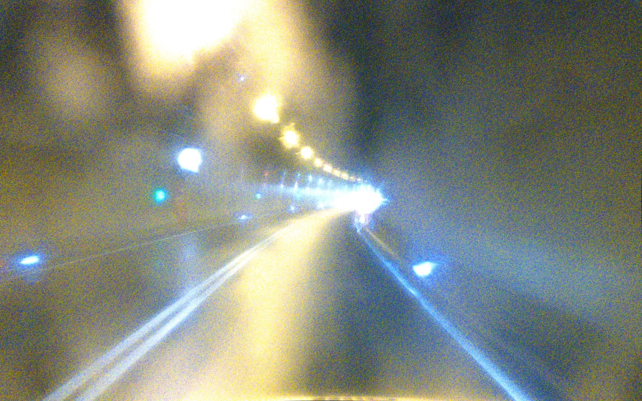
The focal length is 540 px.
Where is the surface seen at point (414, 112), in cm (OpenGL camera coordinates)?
(290, 266, -1777)

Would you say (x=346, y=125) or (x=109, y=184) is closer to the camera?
(x=109, y=184)

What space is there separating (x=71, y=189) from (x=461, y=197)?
10.8 meters

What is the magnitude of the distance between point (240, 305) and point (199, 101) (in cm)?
1461

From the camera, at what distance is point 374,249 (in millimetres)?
16359

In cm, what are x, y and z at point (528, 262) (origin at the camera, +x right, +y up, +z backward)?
(317, -98, -847)

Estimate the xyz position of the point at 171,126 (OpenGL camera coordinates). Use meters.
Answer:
(-6.65, 2.91, -23.24)

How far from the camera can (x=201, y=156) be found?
2960cm

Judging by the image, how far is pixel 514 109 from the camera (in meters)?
9.14

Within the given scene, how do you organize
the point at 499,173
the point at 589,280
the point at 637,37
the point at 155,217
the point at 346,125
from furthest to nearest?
the point at 346,125, the point at 155,217, the point at 499,173, the point at 589,280, the point at 637,37

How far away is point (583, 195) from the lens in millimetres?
6909

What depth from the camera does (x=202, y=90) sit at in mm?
18868

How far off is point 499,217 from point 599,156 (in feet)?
11.7

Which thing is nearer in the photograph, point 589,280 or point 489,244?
point 589,280

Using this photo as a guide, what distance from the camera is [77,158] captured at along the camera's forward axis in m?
15.7

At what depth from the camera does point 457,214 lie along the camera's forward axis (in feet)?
42.8

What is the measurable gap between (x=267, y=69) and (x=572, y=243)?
36.0ft

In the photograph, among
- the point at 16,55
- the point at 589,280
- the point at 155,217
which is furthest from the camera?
the point at 155,217

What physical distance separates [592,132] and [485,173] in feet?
14.0

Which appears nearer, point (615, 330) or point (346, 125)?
point (615, 330)

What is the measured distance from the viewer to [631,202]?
5.80 meters

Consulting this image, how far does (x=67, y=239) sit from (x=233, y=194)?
2489cm

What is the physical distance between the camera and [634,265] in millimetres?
5655
